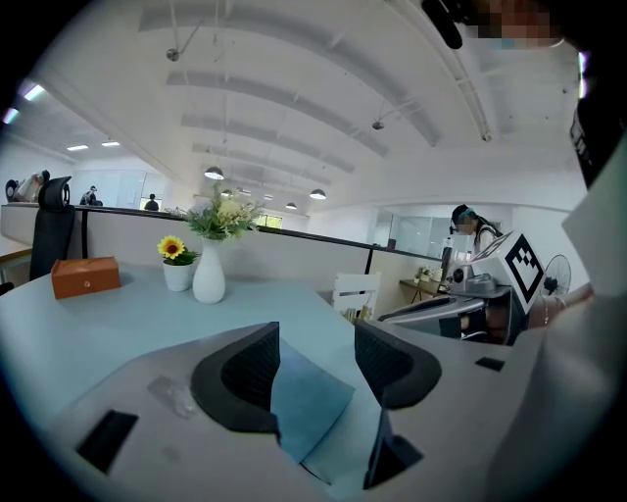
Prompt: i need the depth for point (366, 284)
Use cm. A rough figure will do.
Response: 86 cm.

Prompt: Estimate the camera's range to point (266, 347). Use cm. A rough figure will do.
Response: 7 cm.

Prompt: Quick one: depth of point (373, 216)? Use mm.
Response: 4263 mm.

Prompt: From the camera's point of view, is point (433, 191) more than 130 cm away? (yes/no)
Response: Yes.

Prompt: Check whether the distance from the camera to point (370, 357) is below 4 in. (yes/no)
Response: Yes.

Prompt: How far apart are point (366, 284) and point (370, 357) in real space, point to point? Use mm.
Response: 854 mm.

